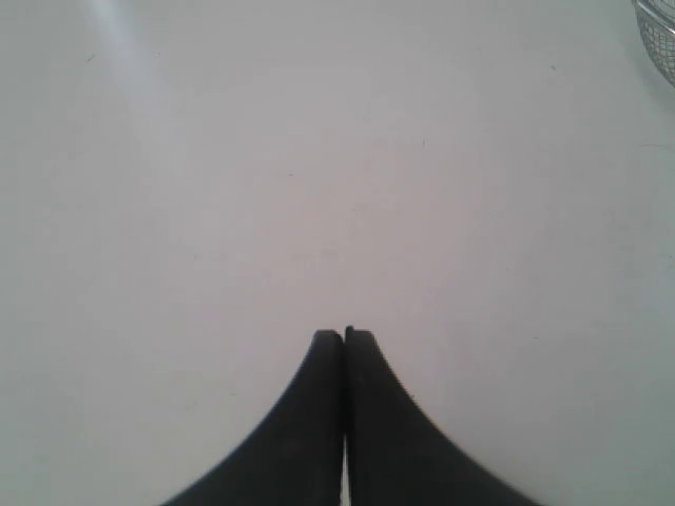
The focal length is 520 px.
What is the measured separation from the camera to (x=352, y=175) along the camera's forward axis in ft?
1.029

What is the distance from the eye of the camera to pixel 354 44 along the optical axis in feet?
1.353

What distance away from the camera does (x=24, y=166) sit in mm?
343

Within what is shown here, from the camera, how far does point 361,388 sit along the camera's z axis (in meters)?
0.089

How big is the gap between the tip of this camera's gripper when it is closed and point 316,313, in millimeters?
132

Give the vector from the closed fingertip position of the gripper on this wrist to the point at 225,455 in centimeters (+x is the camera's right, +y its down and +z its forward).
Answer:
(-4.6, 6.0, 9.2)

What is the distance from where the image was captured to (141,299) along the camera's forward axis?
0.264 m

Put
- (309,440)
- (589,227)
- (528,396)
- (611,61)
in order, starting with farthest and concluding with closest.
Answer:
(611,61)
(589,227)
(528,396)
(309,440)

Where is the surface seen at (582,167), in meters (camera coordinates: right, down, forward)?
(0.143, -0.036, 0.303)

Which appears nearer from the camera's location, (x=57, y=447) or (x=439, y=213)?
(x=57, y=447)

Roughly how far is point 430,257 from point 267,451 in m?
0.206

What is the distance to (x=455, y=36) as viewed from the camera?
1.342 feet

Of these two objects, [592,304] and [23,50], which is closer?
[592,304]

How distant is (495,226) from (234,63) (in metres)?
0.246

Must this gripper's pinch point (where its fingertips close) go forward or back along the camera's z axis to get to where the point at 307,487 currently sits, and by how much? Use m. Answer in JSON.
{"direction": "back", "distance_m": 0.058}

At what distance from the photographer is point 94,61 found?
16.84 inches

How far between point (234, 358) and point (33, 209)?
0.561 ft

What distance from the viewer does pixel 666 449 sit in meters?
0.200

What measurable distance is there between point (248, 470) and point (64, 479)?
0.612 ft

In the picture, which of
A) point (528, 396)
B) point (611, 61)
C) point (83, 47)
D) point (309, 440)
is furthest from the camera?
point (83, 47)

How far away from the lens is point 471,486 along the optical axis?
62 mm

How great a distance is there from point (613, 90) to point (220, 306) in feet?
0.949

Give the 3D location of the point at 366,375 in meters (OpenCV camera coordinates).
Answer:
(0.005, 0.026, 0.093)

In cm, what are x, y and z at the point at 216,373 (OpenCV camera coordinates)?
(-5.4, 6.5, 23.4)

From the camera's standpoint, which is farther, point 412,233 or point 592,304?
point 412,233

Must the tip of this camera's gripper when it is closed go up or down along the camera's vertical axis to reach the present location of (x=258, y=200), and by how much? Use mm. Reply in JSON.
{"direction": "up", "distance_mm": 49}

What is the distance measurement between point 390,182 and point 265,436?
24.2 cm
